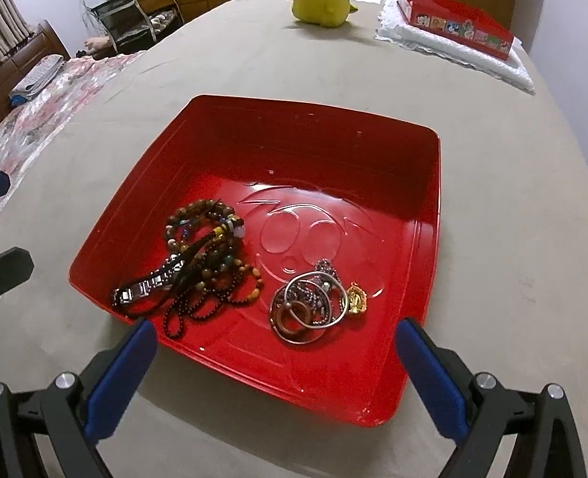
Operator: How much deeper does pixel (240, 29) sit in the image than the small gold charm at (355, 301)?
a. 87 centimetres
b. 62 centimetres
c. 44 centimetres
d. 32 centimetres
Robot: d
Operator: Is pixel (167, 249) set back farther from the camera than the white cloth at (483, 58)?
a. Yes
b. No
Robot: b
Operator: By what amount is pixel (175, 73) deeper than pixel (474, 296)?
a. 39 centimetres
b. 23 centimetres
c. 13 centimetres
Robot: b
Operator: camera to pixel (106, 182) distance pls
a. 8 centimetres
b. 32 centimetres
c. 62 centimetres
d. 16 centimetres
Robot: b
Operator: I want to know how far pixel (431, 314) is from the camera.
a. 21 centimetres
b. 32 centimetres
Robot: a
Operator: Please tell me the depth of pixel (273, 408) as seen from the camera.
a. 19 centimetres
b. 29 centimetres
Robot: a
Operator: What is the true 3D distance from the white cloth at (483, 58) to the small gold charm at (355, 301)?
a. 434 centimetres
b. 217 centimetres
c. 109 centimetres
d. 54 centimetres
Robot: d
